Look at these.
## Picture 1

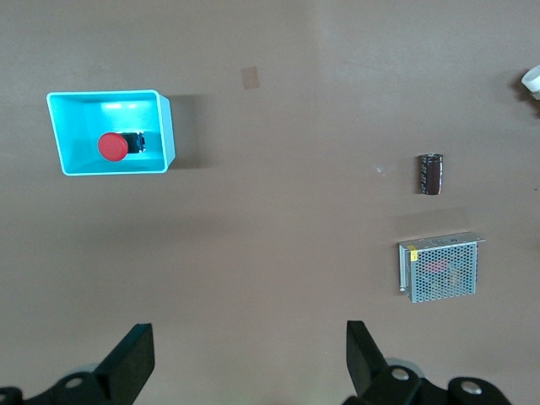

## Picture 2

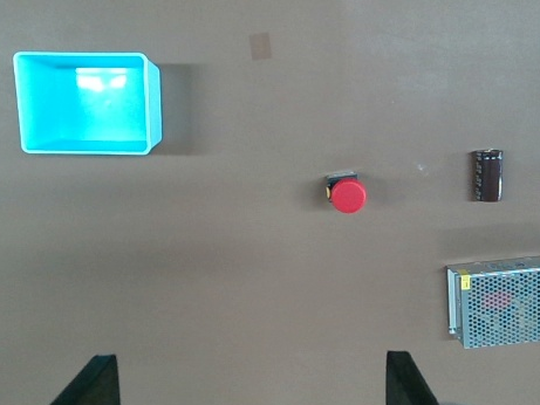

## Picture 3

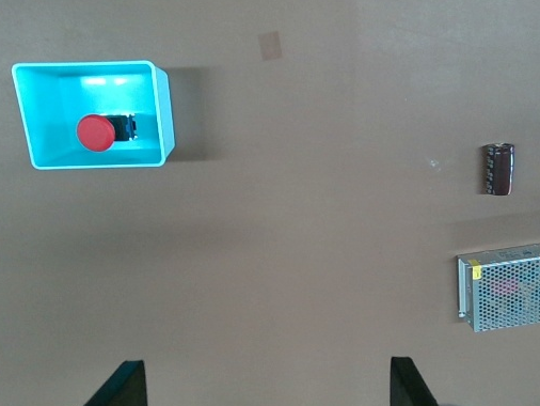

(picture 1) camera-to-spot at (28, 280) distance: 56.2 centimetres.
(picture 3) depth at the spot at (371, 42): 47.5 centimetres.
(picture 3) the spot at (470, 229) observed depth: 53.3 centimetres.
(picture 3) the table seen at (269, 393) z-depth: 61.4 centimetres.
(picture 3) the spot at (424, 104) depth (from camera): 49.1 centimetres.
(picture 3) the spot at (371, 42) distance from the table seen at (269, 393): 50.6 centimetres.
